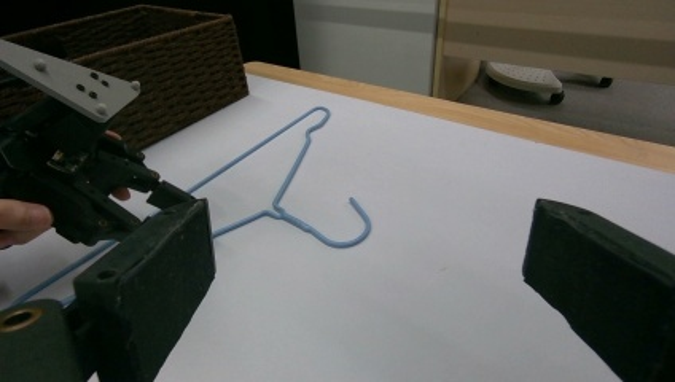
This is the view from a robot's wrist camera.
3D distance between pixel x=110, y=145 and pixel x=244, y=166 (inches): 5.8
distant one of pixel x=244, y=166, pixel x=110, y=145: pixel x=244, y=166
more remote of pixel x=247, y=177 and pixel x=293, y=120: pixel x=293, y=120
